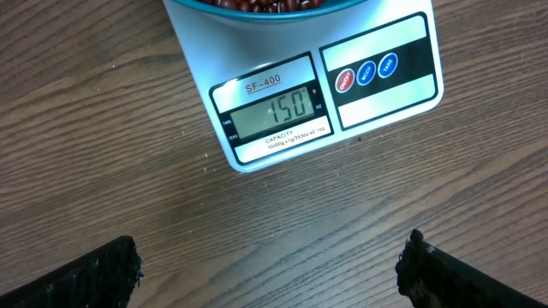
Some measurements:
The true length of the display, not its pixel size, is 5.2 cm.
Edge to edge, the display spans 1.8 cm.
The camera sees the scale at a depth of 17.7 cm.
